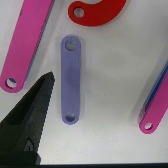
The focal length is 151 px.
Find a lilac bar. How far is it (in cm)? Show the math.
Position in the image: (70, 79)
Opposite edges: (70, 35), (71, 124)
Size in pixels = √((71 − 70)² + (124 − 35)²) = 89 px
Real size ≈ 8.7 cm
Distance = focal length × real size ÷ size in pixels = 151 × 8.7 ÷ 89 = 14.8 cm
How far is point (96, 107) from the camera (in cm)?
16.1
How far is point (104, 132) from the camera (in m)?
0.170
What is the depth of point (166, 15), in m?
0.148
